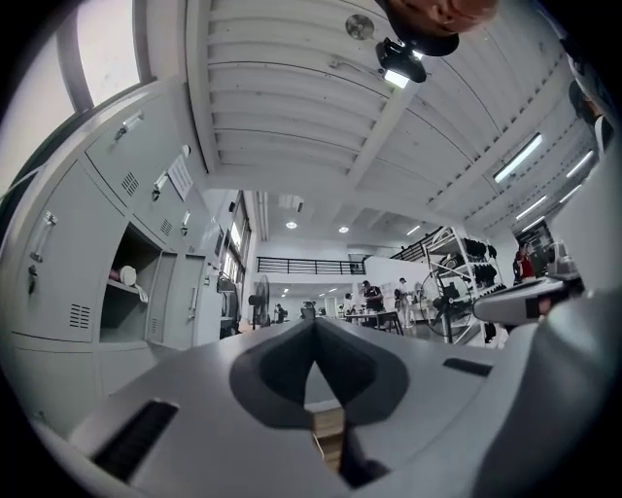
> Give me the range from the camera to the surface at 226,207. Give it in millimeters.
Maybe 2442 mm.
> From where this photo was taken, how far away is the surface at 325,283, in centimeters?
About 512.8 cm from the camera.
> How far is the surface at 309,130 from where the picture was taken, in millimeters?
About 1369 mm from the camera.
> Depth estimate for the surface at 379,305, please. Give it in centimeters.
Somewhere near 323.0 cm.
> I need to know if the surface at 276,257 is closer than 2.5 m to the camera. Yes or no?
no
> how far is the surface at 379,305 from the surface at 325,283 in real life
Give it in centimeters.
222.9 cm
